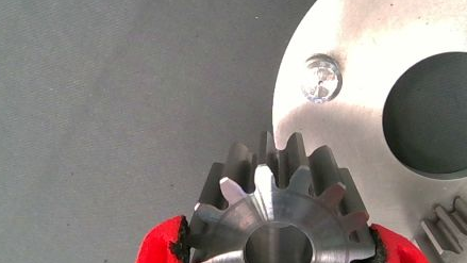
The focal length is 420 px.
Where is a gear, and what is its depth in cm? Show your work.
Position in the image: (279, 227)
Endpoints: (192, 232), (367, 227)
Size in pixels = √((367 − 192)² + (232 − 227)²) = 175 px
Actual size ≈ 3.9 cm
Depth = focal length × actual size / size in pixels = 420 × 3.9 / 175 = 9.4 cm
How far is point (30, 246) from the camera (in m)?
0.207
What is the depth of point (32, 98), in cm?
18.8
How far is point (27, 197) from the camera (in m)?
0.201
